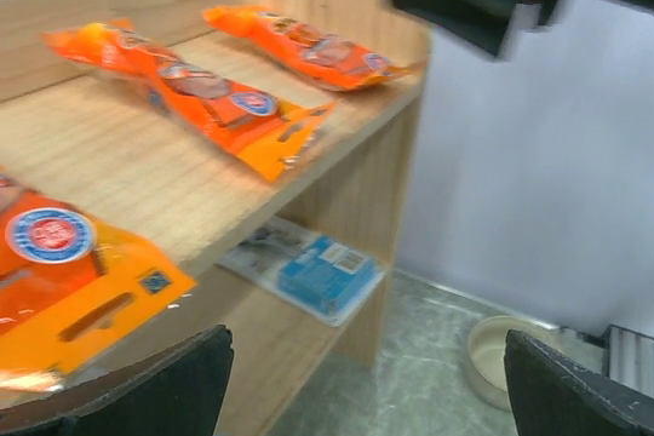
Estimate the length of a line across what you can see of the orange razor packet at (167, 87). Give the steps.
Actual span ≈ 17.0 cm
Endpoints: (44, 38), (308, 144)
Apparent span = sqrt((308 - 44)^2 + (144 - 38)^2) = 284 px
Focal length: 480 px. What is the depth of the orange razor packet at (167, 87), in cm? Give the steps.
Distance = focal length * actual span / apparent span = 480 * 17.0 / 284 = 28.7 cm
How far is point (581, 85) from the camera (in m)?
0.610
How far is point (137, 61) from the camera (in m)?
0.269
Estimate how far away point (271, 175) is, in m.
0.256
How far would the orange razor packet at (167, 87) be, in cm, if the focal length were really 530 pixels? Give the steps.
Distance = focal length * actual span / apparent span = 530 * 17.0 / 284 = 31.7 cm
